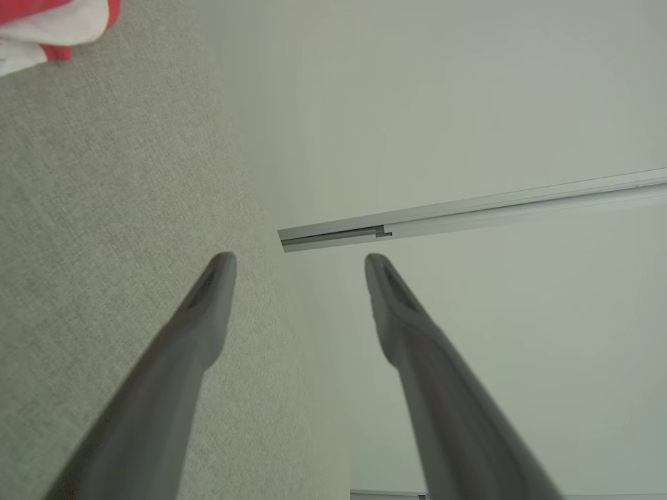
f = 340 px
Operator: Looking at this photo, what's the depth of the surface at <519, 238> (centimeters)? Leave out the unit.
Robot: 73.5
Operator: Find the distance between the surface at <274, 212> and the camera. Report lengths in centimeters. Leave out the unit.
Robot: 75.1
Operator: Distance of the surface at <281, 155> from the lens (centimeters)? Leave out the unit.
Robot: 68.3
